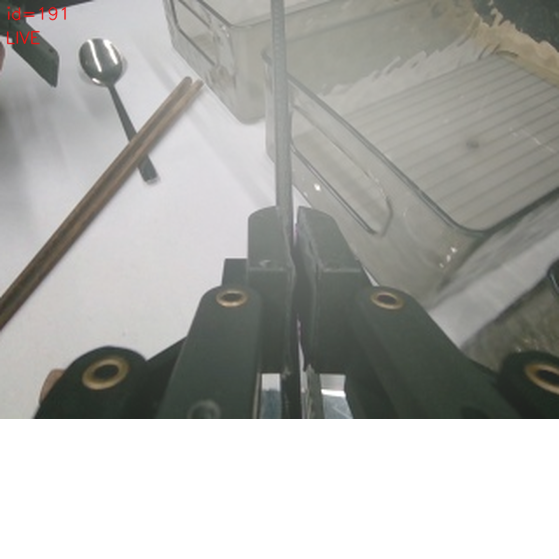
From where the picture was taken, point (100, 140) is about 28.2 cm away.
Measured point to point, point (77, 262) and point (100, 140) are 11.0 cm apart.
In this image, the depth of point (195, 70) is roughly 33.7 cm.
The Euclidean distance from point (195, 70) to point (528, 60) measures 28.7 cm.
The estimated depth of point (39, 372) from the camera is 17.6 cm.
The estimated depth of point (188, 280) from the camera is 20.8 cm.
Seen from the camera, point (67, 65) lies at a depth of 34.7 cm.
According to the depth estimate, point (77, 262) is 21.4 cm from the camera.
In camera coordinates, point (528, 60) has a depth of 33.8 cm.
